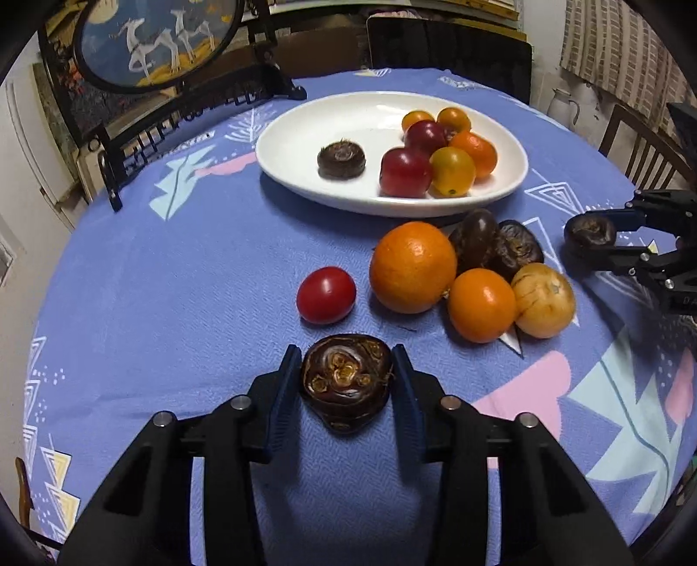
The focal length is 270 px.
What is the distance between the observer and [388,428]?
11.0 centimetres

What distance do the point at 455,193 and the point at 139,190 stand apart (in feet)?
1.316

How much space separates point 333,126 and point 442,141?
0.144m

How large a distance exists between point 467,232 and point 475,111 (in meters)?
0.229

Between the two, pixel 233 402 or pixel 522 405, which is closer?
pixel 233 402

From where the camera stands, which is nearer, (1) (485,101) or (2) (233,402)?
(2) (233,402)

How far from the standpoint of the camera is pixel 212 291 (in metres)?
0.165

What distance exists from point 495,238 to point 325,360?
0.348 feet

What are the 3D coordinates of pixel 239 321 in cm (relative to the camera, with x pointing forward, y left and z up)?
(15.0, 6.3, -2.1)

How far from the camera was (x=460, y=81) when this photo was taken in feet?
1.423

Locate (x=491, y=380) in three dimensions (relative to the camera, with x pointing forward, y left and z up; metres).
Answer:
(0.115, -0.074, -0.048)

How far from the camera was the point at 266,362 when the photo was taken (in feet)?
0.438

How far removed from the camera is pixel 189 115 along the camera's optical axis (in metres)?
0.339

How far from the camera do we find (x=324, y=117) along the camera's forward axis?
0.276 metres

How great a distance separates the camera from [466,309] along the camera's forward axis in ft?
0.365

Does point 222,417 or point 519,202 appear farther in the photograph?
point 519,202

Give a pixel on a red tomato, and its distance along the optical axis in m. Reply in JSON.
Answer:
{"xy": [326, 295], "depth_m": 0.130}

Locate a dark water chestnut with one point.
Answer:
[346, 381]

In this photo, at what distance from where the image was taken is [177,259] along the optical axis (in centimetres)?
18.8

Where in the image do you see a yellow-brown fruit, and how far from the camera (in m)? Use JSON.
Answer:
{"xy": [544, 300], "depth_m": 0.104}

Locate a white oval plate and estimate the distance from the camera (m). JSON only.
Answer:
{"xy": [304, 130], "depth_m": 0.260}
